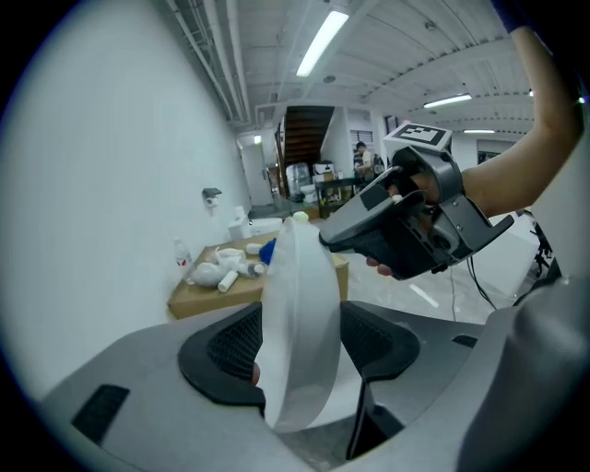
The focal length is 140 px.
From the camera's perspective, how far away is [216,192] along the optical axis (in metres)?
1.197

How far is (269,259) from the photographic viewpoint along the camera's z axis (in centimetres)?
65.6

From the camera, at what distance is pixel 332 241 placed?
0.436 ft

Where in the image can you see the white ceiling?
(395, 55)

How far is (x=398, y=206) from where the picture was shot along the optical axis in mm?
106

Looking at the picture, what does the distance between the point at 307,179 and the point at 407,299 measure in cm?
364.2

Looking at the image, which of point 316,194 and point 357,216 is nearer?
point 357,216

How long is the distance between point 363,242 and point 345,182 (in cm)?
290.9

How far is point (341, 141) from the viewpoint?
10.547ft

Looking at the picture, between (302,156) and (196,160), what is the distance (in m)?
4.060

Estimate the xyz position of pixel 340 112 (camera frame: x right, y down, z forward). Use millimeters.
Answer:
(1064, -3158, 2829)

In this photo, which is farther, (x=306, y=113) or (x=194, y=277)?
(x=306, y=113)

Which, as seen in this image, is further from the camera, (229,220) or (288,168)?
(288,168)

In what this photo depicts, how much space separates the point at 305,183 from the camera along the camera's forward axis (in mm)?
3822

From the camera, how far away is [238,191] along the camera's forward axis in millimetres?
2603

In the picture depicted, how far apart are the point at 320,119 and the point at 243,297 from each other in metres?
4.275

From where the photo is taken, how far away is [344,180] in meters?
2.679

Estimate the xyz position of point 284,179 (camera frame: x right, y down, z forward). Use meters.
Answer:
(-0.493, -1.893, 4.482)
